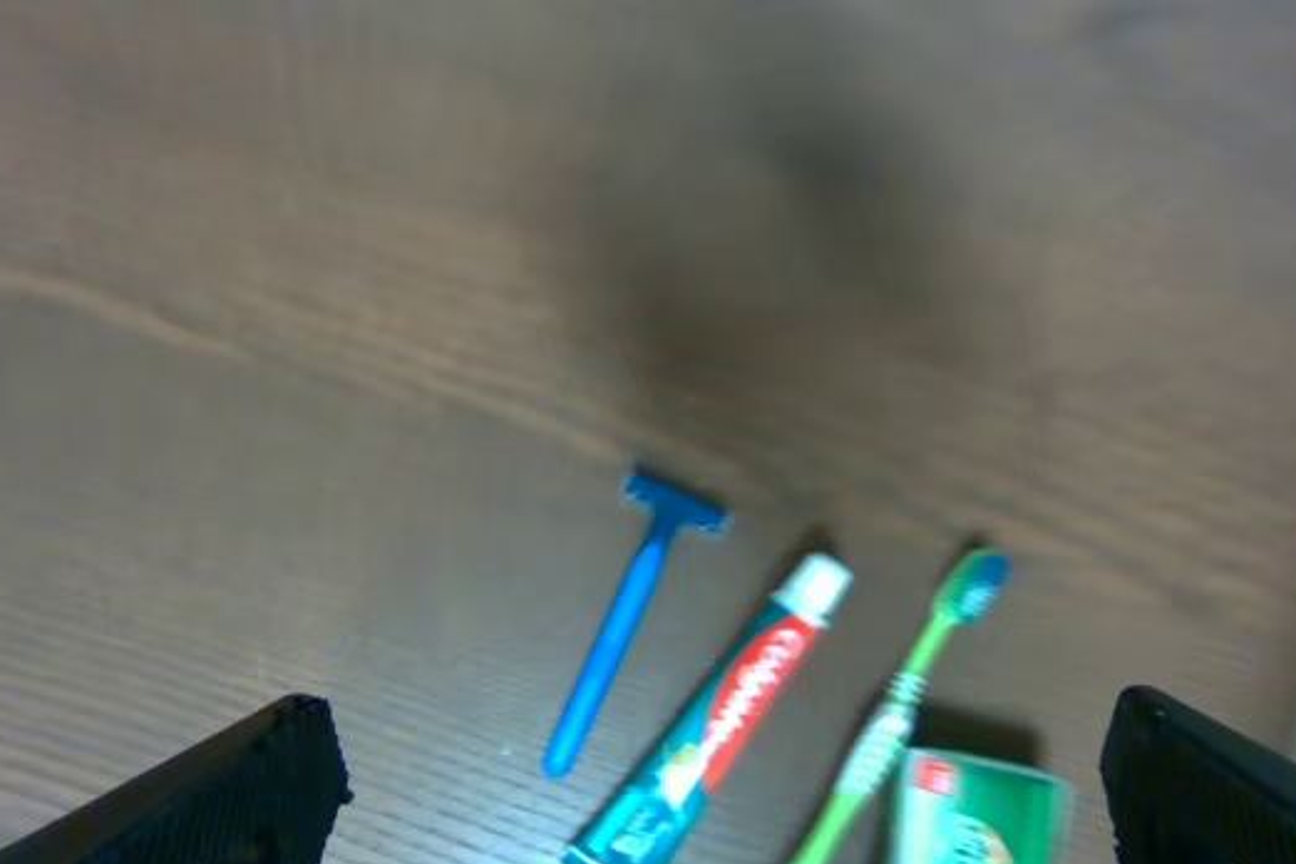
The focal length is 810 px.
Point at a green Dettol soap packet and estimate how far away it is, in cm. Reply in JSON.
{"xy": [979, 808], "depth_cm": 27.8}
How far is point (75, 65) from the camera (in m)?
0.343
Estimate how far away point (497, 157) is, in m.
0.343
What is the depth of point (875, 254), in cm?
34.2
